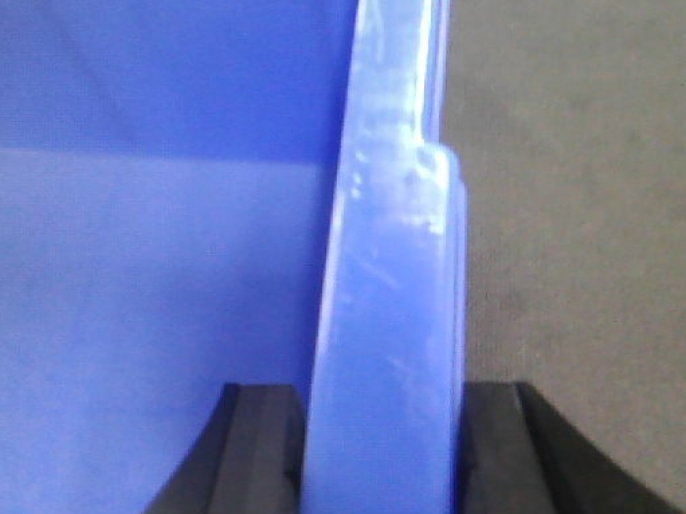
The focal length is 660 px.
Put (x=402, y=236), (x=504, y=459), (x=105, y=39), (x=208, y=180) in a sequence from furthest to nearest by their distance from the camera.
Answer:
(x=208, y=180) → (x=105, y=39) → (x=402, y=236) → (x=504, y=459)

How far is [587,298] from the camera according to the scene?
37.8 cm

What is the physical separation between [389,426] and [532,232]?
0.32 m

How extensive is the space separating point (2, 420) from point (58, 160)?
12.5 centimetres

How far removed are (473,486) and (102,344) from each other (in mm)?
235

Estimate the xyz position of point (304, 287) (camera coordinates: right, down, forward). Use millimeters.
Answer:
(-17, 14, 294)

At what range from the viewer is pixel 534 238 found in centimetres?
39.8

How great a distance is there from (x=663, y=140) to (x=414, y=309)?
0.38 metres

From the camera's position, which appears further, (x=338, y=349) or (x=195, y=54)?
(x=195, y=54)

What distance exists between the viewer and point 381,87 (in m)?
0.13

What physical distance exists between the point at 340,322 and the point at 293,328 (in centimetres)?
18.1

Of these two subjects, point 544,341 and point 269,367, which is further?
point 544,341

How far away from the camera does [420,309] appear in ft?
0.36

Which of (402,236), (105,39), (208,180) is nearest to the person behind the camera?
(402,236)

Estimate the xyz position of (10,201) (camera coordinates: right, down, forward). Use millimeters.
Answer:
(-158, -26, 325)

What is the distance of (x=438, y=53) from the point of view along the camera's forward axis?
0.444 feet

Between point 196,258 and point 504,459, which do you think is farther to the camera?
point 196,258

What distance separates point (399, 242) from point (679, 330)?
0.32 meters

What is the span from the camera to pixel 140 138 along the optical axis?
31.6 centimetres

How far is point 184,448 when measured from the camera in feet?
0.88

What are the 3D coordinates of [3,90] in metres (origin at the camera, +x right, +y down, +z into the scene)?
(-0.146, -0.072, 0.293)

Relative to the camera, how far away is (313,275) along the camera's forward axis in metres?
0.29

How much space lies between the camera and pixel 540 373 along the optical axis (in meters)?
0.35
